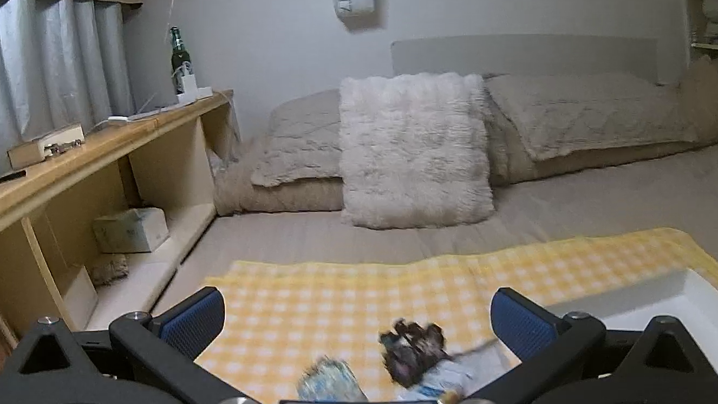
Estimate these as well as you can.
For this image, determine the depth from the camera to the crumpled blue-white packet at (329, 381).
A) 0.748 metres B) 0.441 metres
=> B)
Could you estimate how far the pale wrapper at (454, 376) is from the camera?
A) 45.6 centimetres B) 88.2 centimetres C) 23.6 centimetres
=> A)
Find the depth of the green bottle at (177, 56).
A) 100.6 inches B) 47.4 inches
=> B)
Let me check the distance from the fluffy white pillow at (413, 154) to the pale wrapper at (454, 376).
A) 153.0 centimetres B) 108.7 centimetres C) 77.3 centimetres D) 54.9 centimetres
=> D)
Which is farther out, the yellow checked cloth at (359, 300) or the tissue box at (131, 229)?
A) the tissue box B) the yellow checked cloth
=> A)
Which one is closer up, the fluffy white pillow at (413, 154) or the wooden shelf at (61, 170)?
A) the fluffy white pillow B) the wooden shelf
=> B)
